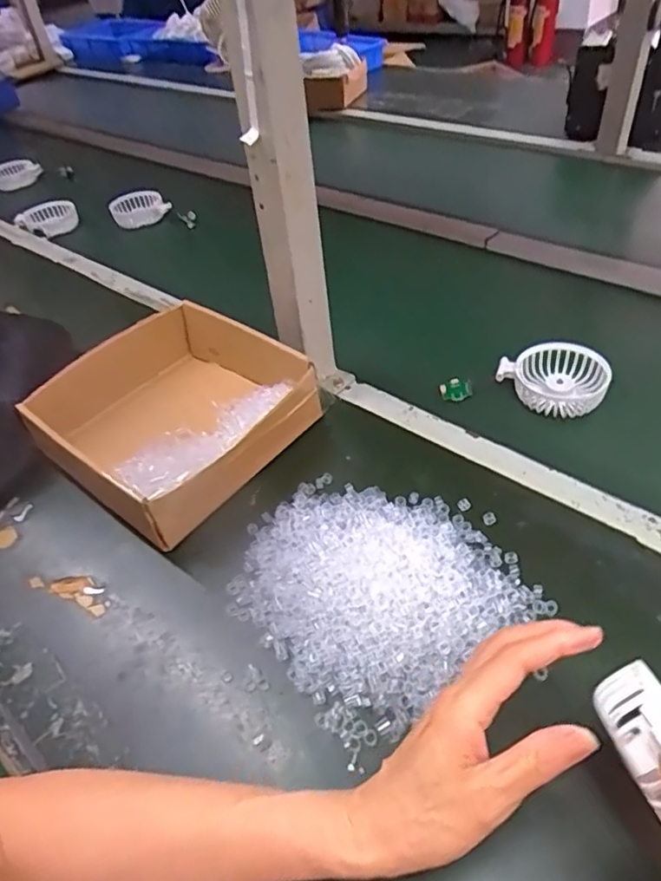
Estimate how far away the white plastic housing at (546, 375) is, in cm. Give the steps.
Edges: (494, 378), (612, 378)
Real span ≈ 12.1 cm
Apparent span = 612 - 494 = 118 px
Focal length ≈ 600 px
Distance from the camera = focal length · real span / apparent span = 600 · 12.1 / 118 = 61.5 cm
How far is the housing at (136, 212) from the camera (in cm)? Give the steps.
Edges: (112, 218), (171, 203)
Real span ≈ 10.8 cm
Apparent span = √((171 - 112)² + (218 - 203)²) = 61 px
Distance from the camera = focal length · real span / apparent span = 600 · 10.8 / 61 = 106.2 cm
